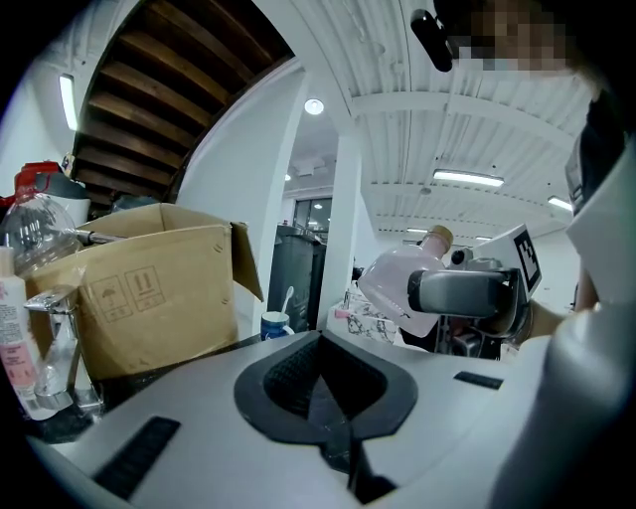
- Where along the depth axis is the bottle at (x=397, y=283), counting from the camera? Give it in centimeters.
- roughly 11.0 centimeters
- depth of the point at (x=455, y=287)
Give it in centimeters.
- roughly 6.6 centimeters
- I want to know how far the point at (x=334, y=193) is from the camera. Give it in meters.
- roughly 1.494 meters
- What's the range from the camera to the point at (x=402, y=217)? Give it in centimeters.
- roughly 400.1 centimeters
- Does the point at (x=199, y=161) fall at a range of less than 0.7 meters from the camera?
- no
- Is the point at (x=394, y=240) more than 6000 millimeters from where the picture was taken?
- no
